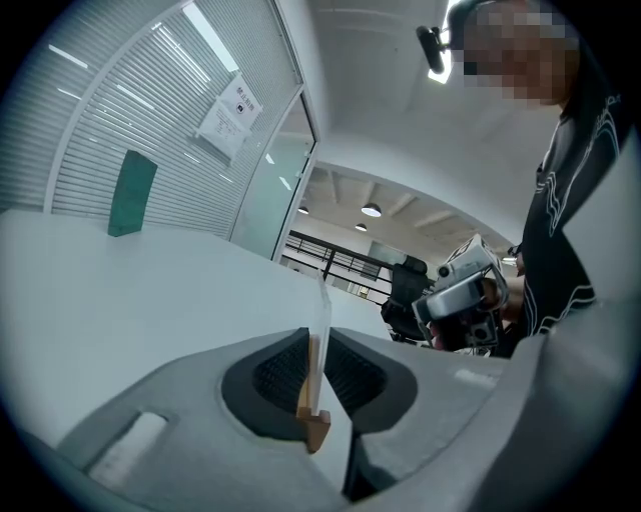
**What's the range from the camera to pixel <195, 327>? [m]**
0.178 metres.

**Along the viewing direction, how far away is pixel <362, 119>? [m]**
2.022 metres.

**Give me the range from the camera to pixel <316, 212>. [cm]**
452.9 centimetres.

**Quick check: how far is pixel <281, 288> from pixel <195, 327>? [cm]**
29.6 centimetres.

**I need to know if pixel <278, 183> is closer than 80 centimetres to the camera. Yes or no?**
No.

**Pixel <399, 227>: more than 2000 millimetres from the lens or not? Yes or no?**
Yes.

